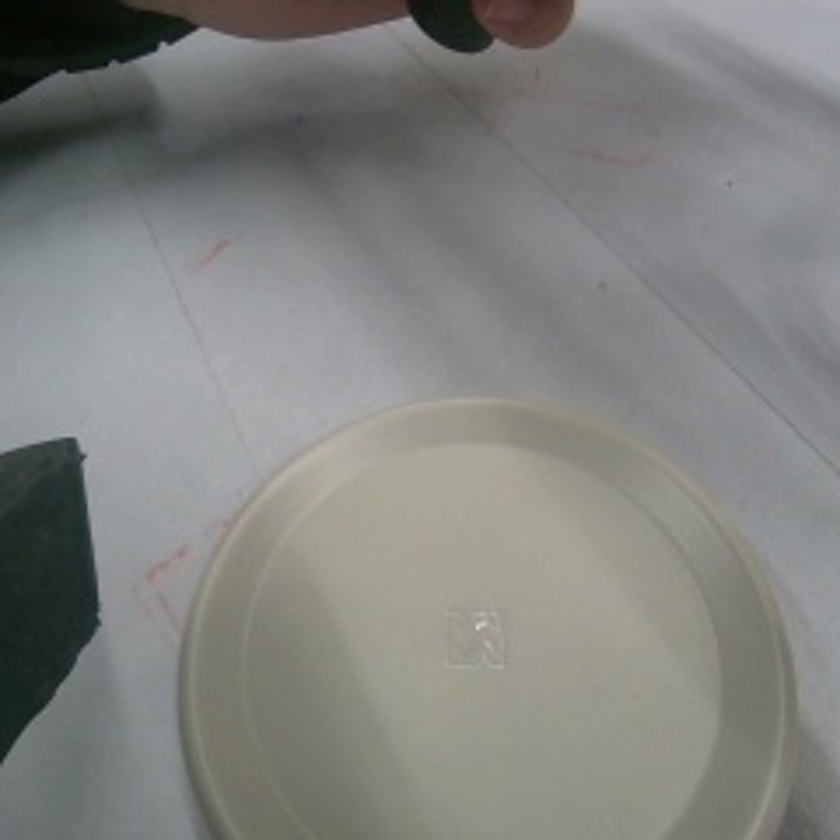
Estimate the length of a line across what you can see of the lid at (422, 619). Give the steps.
True size: about 7.9 cm
Edge pixels: (190, 619), (775, 619)
Apparent size = 775 - 190 = 585 px
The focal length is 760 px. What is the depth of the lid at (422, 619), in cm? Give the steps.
Distance from the camera = focal length * true size / apparent size = 760 * 7.9 / 585 = 10.3 cm
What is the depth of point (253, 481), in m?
0.143
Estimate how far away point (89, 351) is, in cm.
16.6
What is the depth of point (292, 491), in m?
0.118
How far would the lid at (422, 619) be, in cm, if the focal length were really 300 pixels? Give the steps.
Distance from the camera = focal length * true size / apparent size = 300 * 7.9 / 585 = 4.1 cm
